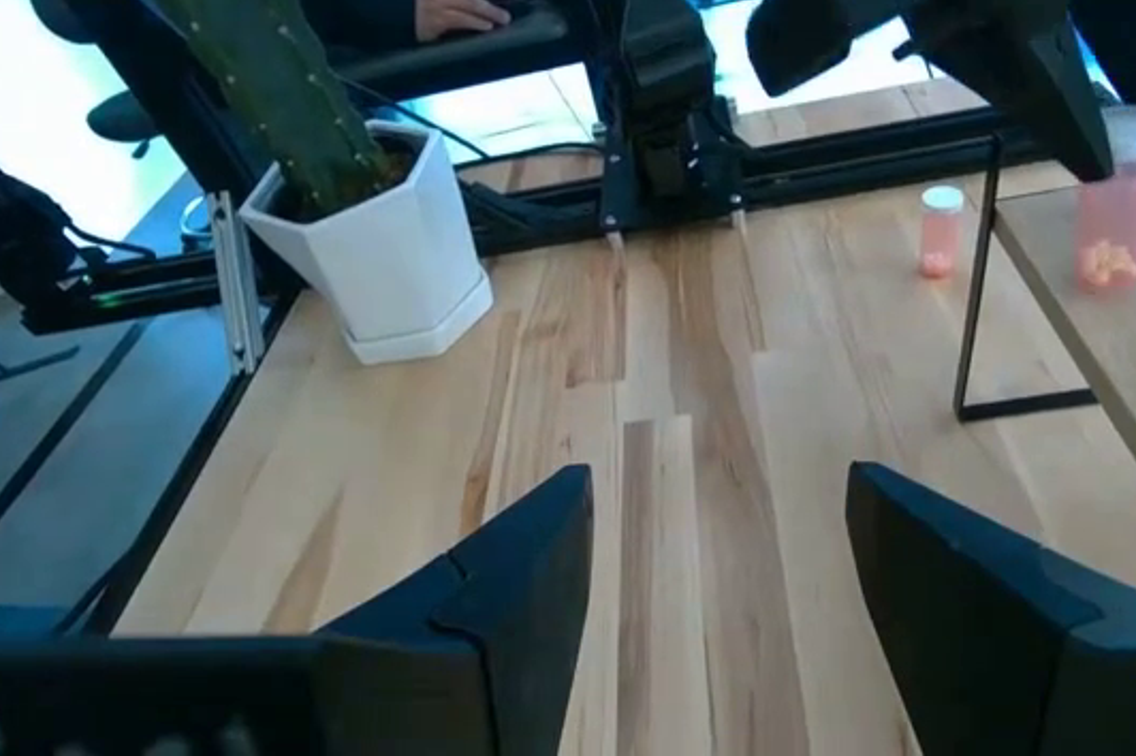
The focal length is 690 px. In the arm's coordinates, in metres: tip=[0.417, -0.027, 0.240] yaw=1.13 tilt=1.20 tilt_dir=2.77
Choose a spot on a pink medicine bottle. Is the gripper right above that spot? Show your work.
Pink medicine bottle: at (1117, 201)
Going straight down, the gripper lands: below the image
Error right in the image ~ 0.141 m
Error up in the image ~ 0.149 m
Image right, in the arm's axes = (cos(yaw), sin(yaw)) = (cos(1.13), sin(1.13)) = (0.427, 0.904)
Image up, in the arm's axes = (-sin(yaw), cos(yaw)) = (-0.904, 0.427)
Move = error right * image right + error up * image up = 0.141 * (0.427, 0.904) + 0.149 * (-0.904, 0.427) = (-0.074, 0.191) m
Goal = tip + move = (0.417, -0.027) + (-0.074, 0.191) = (0.343, 0.164) m
Length of the move = sqrt((-0.074)**2 + 0.191**2) = 0.205 m
Lined up (within 0.02 m)? 0.205 >= 0.02, so no
